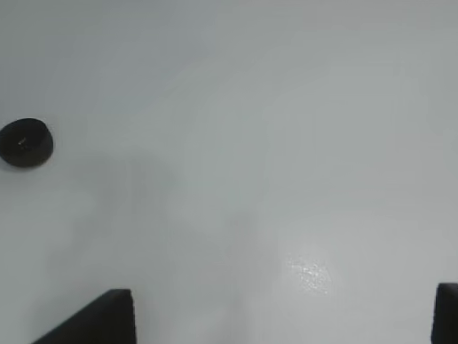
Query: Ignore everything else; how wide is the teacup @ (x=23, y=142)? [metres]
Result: 0.048m.
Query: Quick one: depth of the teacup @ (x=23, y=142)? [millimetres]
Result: 408mm.
